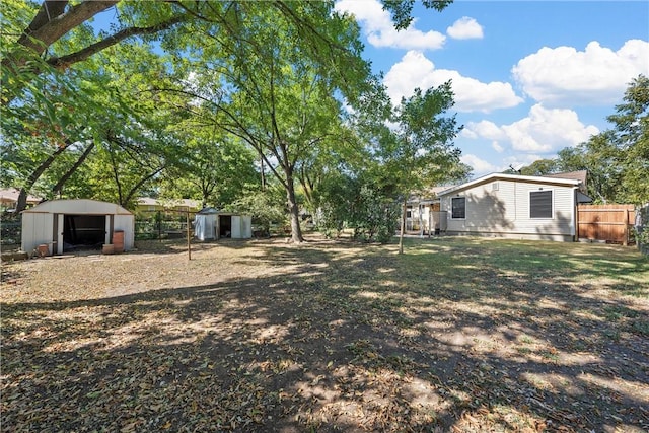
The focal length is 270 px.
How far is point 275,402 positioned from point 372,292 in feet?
10.6

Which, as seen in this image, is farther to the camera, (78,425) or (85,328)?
(85,328)

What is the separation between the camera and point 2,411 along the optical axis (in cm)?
210

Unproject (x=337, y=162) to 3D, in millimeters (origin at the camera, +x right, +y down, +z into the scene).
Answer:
(783, -3318, 16562)

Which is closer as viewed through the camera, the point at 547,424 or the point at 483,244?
the point at 547,424

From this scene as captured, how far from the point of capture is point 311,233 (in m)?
20.6

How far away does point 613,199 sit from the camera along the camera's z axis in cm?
2291

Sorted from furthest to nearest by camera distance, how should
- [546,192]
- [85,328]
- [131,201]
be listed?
[131,201] > [546,192] > [85,328]

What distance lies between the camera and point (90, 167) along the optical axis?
635 inches

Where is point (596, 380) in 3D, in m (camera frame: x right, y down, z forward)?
(2.50, 1.51, 2.46)

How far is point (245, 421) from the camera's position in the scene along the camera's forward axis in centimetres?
201

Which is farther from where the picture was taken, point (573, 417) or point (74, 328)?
point (74, 328)

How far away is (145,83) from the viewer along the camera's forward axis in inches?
363

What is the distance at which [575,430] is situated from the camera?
1893mm

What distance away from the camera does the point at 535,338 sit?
3.28 metres

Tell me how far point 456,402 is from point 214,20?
6.51 m

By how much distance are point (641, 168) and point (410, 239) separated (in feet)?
30.3

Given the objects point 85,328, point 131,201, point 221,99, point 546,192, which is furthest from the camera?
point 131,201

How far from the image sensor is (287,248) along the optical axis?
11789mm

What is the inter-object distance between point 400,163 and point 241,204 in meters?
10.9

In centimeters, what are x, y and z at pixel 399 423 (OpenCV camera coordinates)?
(55, 152, 197)

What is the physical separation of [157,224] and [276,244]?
28.2 feet

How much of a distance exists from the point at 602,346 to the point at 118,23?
31.4ft
